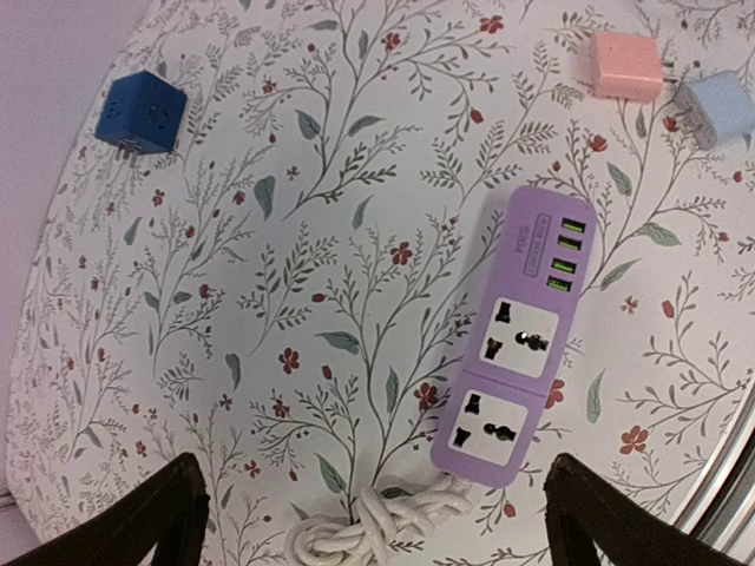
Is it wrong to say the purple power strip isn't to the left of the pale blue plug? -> Yes.
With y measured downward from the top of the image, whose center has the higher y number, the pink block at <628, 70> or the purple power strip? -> The purple power strip.
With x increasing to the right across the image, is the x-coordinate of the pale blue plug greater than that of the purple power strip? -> Yes.
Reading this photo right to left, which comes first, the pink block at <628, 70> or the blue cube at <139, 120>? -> The pink block.
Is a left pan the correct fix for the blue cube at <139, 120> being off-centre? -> Yes.
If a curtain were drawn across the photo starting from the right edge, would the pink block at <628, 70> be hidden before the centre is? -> Yes.
